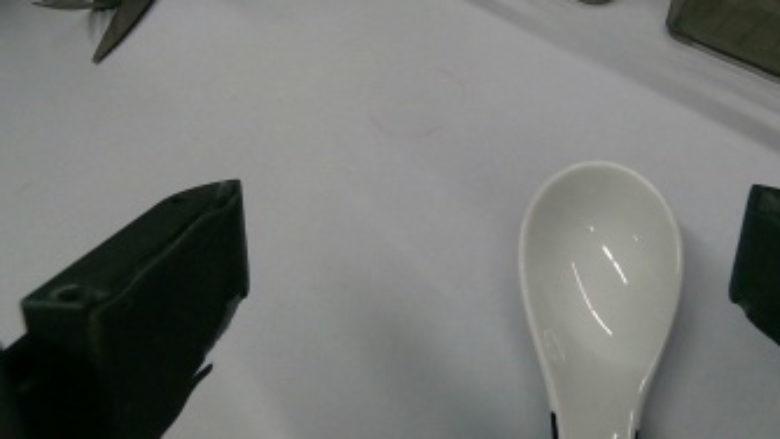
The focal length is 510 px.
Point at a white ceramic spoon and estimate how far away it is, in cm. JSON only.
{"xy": [599, 241], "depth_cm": 14.4}
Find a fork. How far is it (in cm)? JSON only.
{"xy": [108, 1], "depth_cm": 29.3}
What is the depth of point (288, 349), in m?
0.147
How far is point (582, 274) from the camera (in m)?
0.143
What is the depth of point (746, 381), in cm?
12.4
